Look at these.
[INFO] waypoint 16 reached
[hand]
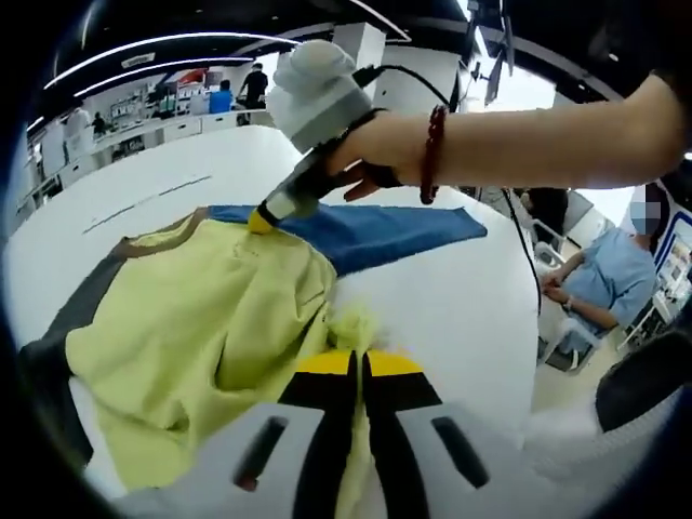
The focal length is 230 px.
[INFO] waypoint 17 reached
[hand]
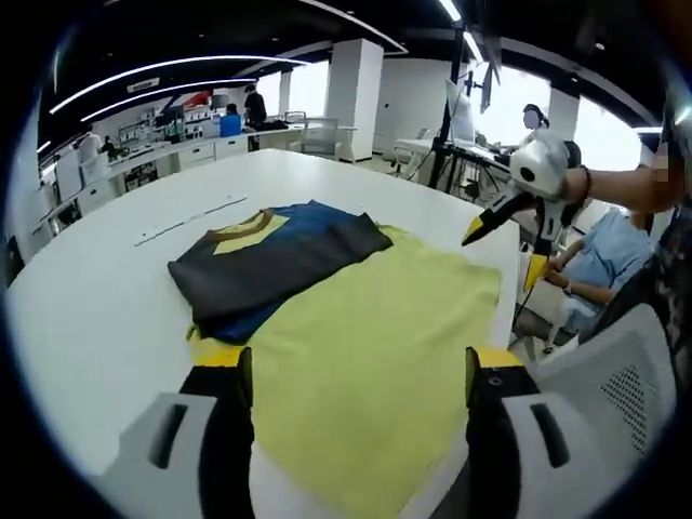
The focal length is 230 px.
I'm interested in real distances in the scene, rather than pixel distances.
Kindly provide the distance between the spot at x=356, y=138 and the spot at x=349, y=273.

Straight line: 4479 mm.

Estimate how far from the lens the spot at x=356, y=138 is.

Roughly 4125 mm from the viewpoint.

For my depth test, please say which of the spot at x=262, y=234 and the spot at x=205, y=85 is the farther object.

The spot at x=205, y=85.

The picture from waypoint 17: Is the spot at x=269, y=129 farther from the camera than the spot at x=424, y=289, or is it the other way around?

The spot at x=269, y=129 is more distant.

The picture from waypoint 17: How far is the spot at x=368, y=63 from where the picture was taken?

It's 3265 mm away.

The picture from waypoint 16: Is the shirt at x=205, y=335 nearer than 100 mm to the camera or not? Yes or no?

no

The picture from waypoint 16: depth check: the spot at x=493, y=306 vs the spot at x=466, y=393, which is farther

The farther one is the spot at x=493, y=306.

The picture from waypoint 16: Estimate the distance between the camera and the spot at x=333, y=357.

That's 103 mm.

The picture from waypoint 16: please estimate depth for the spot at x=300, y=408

About 62 mm.

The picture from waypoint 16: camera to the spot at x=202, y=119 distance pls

1534 mm, roughly.

